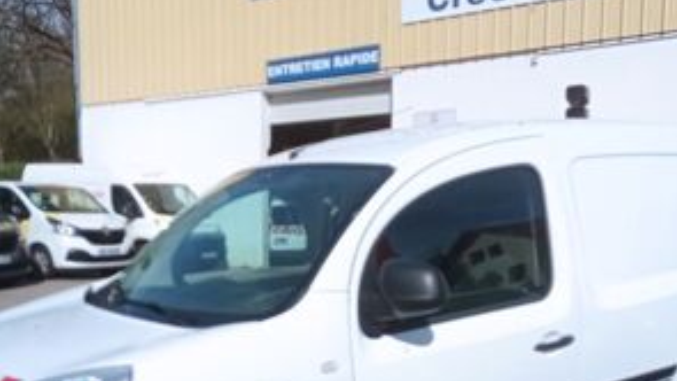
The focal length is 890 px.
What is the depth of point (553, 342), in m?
3.383
